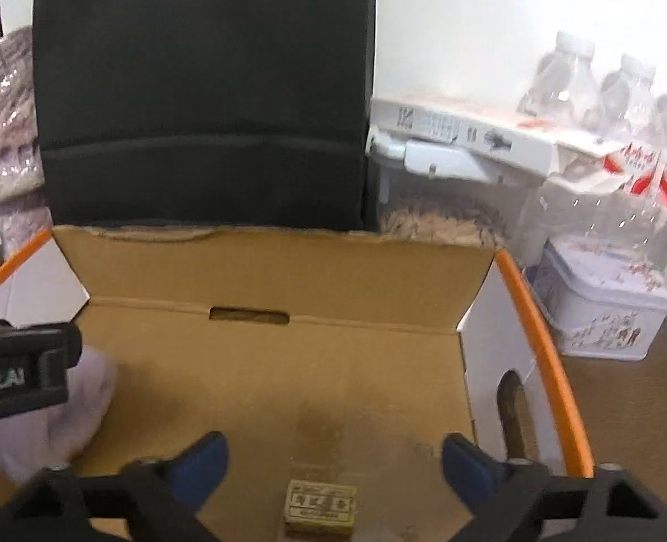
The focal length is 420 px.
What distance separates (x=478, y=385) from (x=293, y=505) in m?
0.124

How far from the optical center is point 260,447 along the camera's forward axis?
7.85 inches

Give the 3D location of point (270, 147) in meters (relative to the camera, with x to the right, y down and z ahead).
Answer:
(-0.038, -0.076, 0.244)

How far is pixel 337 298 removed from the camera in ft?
0.897

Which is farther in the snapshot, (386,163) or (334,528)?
(386,163)

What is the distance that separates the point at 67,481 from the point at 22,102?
1.057 ft

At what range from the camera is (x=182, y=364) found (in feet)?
0.813

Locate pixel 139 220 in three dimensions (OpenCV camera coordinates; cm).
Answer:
(-14.0, -4.1, 28.2)

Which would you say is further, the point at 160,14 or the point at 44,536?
the point at 160,14

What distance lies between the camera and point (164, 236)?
0.261m

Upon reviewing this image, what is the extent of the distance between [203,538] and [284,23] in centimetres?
23.6

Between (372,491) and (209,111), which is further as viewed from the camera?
(209,111)

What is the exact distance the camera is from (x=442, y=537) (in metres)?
0.157

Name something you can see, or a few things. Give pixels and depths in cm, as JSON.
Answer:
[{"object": "white carton", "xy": [470, 131], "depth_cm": 22.3}, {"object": "tin", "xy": [604, 301], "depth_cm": 24.0}, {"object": "small olive packet", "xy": [319, 507], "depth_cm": 15.8}]

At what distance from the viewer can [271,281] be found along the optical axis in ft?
0.894

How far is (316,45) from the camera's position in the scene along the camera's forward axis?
20.8cm

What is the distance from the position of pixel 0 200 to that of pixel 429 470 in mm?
382

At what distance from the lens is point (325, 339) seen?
0.270 metres
